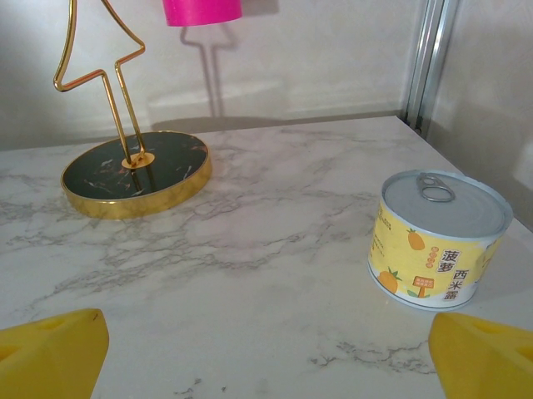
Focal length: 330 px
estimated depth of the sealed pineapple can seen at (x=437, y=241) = 181mm
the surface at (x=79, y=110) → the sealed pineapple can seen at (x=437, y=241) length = 467mm
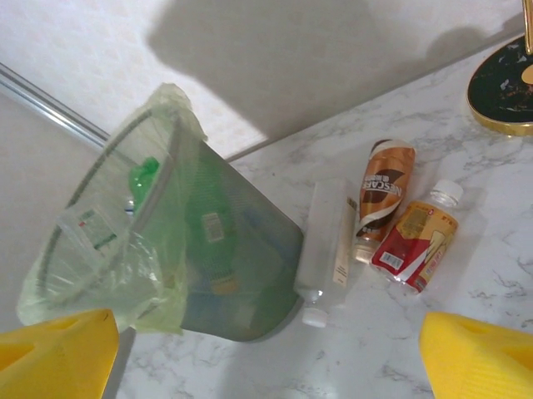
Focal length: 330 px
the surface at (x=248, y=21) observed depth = 519mm
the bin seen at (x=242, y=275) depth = 399mm
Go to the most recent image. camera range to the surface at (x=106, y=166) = 489mm
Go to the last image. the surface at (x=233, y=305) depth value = 423mm
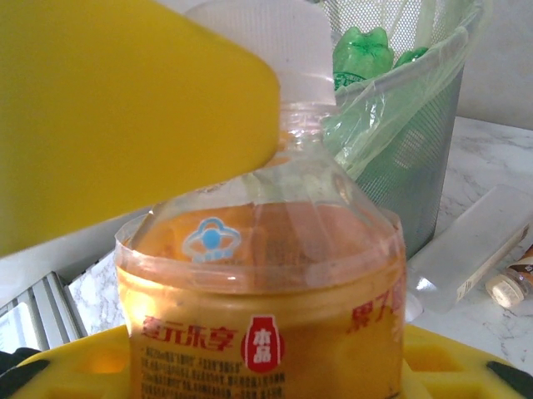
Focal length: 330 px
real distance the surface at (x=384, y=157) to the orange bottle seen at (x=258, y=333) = 253mm
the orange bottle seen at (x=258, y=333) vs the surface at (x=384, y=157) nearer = The orange bottle seen at (x=258, y=333)
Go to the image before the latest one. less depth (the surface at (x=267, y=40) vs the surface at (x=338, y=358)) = The surface at (x=338, y=358)
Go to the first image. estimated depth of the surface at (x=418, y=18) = 432mm
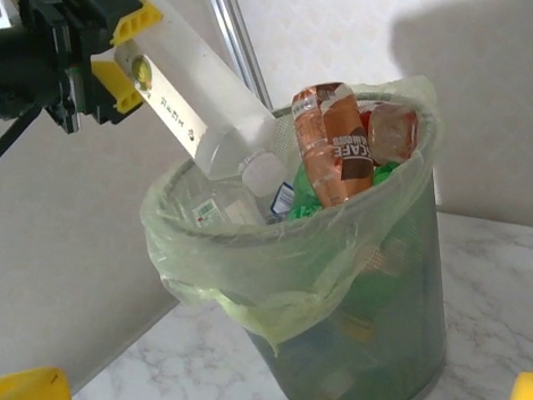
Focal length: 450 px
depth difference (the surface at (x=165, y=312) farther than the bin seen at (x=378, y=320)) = 376mm
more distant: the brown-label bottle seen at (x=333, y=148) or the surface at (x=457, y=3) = The surface at (x=457, y=3)
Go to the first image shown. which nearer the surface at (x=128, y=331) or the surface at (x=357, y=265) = The surface at (x=128, y=331)
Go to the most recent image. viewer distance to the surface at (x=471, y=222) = 682mm
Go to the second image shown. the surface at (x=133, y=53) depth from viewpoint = 601mm
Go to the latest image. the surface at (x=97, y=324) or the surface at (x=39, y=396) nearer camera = The surface at (x=39, y=396)
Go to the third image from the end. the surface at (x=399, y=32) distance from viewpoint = 503mm
